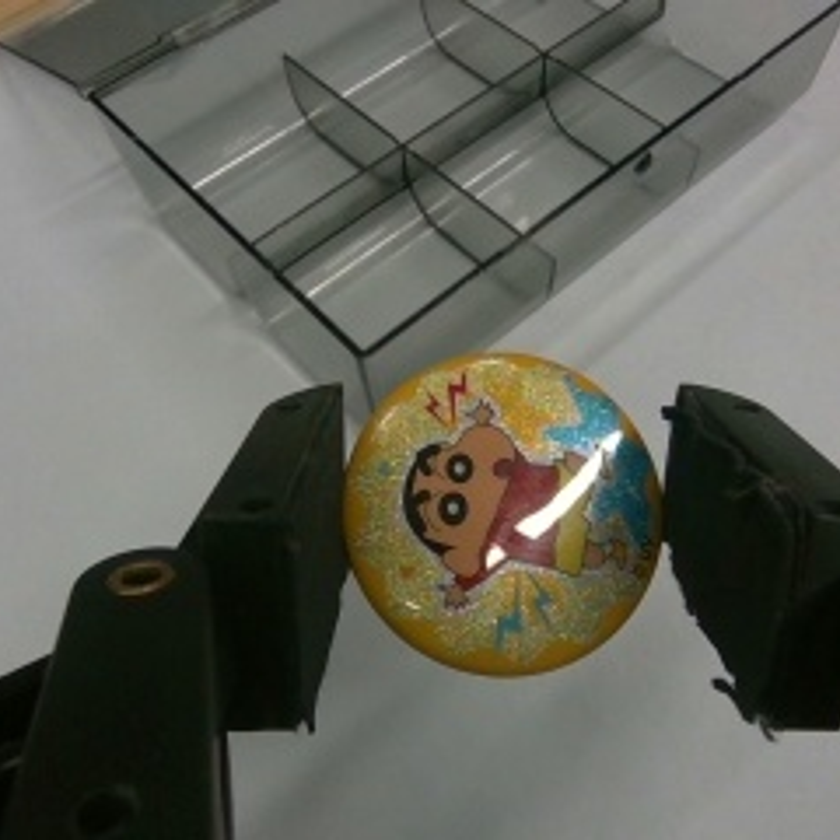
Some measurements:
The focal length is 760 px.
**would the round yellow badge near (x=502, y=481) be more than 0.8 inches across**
Yep

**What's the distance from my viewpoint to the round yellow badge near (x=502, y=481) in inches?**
Relative to the camera, the round yellow badge near (x=502, y=481) sits at a depth of 3.6 inches.

